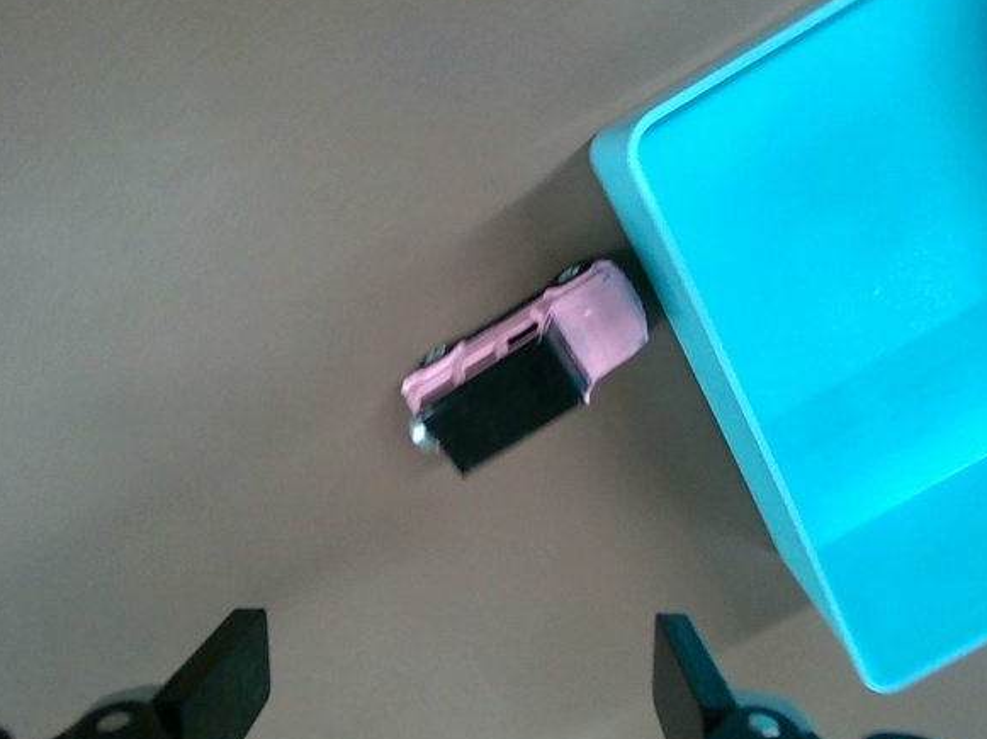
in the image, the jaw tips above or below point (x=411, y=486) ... below
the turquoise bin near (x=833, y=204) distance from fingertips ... 0.31m
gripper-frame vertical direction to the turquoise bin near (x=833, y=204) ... up
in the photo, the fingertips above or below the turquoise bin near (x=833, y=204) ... below
